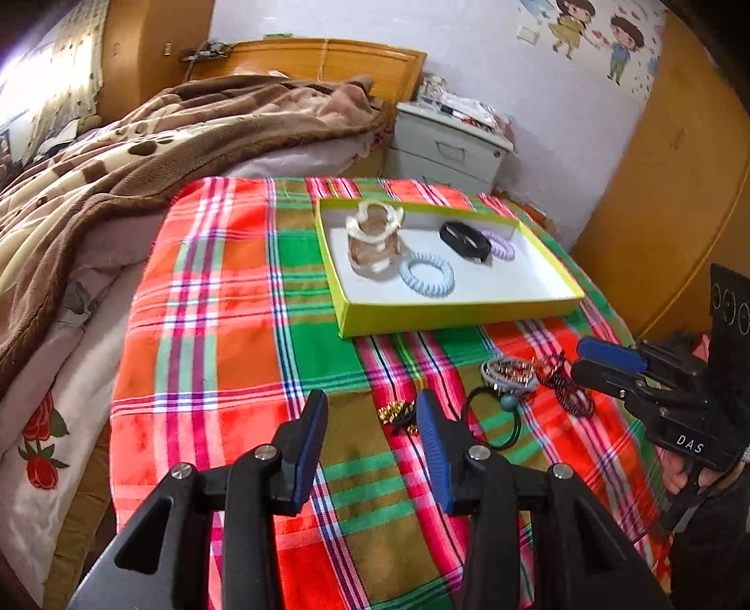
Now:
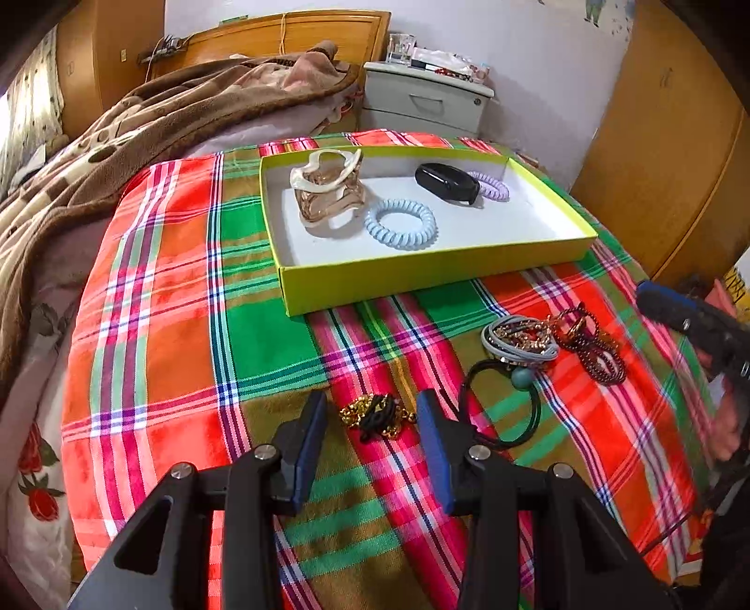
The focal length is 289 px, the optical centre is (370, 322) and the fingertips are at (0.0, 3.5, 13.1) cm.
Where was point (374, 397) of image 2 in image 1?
[404, 402]
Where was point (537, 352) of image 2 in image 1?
[522, 384]
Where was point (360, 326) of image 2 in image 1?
[393, 352]
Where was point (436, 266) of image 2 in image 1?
[452, 313]
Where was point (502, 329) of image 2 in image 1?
[497, 365]
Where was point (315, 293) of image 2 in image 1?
[363, 322]
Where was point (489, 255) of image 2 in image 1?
[493, 308]
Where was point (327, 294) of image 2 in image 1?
[371, 324]
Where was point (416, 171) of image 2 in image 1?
[440, 228]
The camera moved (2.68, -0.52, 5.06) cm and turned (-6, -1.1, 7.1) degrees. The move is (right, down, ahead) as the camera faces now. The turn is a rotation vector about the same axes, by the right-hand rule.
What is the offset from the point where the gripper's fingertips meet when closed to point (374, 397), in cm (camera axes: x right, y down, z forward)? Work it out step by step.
Match in image 1: (404, 402)
Lens distortion: small
With the camera's turn undone = (404, 402) rotated by (6, 1.1, -7.1) degrees = (416, 365)
Shift in x = 416 - 374 = 42 px
Pixels from centre = 416 - 370 = 46 px
Depth = (focal length * move right - pixels from centre * move ahead) / shift = (289 * 2.68 - 46 * 5.06) / 42 = (774.52 - 232.76) / 42 = 541.76 / 42 = 12.9 cm
Right of the camera = (x - centre x) * depth / focal length = (374 - 370) * 12.9 / 289 = 0.2 cm
Down from the camera = (y - centre y) * depth / focal length = (397 - 322) * 12.9 / 289 = 3.3 cm
Offset = (right, down, depth) - fingertips = (0.2, 3.3, 12.9) - (0.0, 3.5, 13.1) = (0.2, -0.2, -0.2) cm
Between the fingers? yes
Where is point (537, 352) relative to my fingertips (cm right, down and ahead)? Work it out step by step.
Match in image 1: (522, 384)
Lens distortion: too large to triangulate
Estimated depth: about 14.3 cm
Right of the camera: about 9.4 cm
Down from the camera: about 1.7 cm
Offset = (right, down, depth) - fingertips = (9.4, 1.7, 14.3) - (0.0, 3.5, 13.1) = (9.4, -1.8, 1.2) cm
Between the fingers? no
